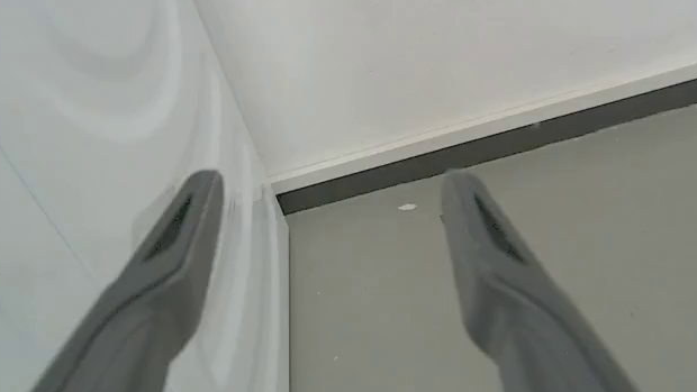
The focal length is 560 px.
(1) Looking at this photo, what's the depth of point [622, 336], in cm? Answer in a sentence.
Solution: Measured from the camera, point [622, 336] is 56 cm away.
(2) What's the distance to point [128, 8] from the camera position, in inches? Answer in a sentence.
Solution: Along the camera's viewing axis, point [128, 8] is 17 in out.
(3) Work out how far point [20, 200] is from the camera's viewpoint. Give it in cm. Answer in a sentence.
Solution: The range from the camera to point [20, 200] is 24 cm.
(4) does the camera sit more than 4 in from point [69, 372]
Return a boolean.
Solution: False
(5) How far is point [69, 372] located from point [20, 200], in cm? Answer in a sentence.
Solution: The actual distance between point [69, 372] and point [20, 200] is close to 21 cm.
